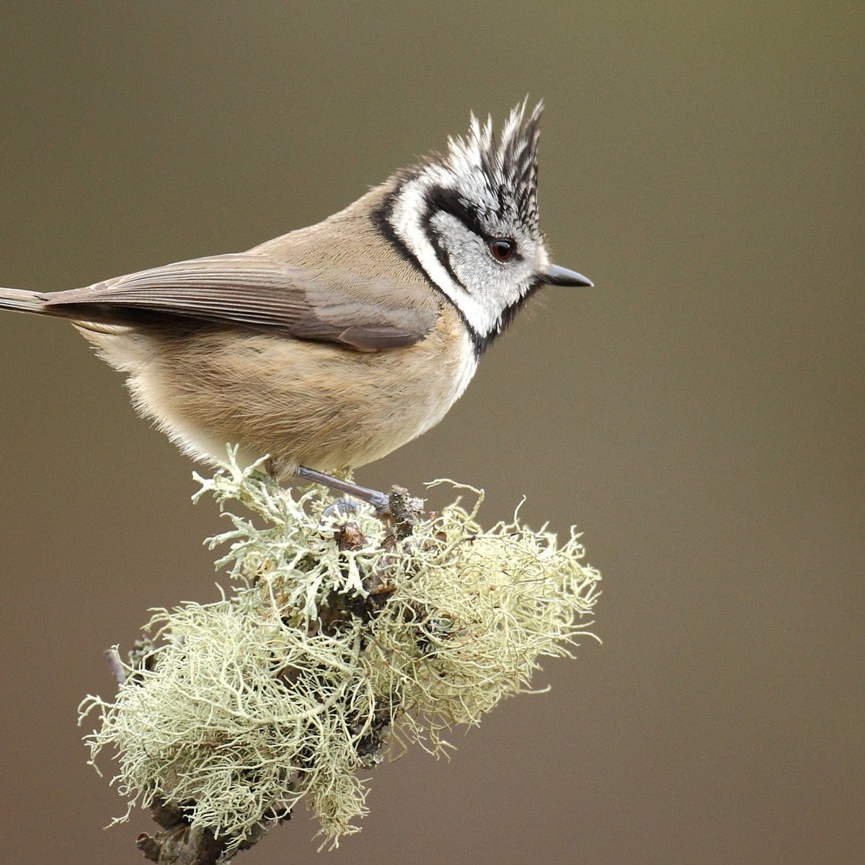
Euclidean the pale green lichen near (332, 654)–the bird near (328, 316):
68 millimeters
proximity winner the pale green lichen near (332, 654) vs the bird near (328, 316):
the pale green lichen
